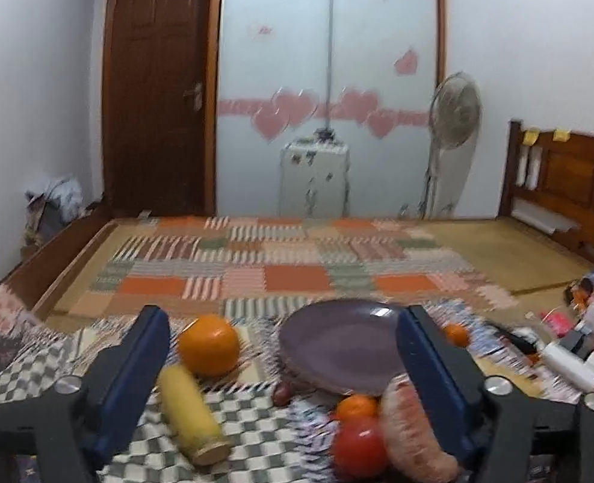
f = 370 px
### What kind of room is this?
A bedroom

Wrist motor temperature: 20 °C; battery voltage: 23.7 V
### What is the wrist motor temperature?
The wrist motor temperature is 20 °C.

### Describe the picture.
Two dark gripper fingers reach over a patterned cloth with fruit-like items and a purple plate, in a bedroom with a door, a fan and heart-decorated panels.

### Depth to the spot at pixel (321, 71), please. No need to be exact.
Roughly 7 feet

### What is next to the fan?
A small white cabinet-like unit with things on top stands next to the fan.

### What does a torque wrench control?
How tightly a bolt is turned

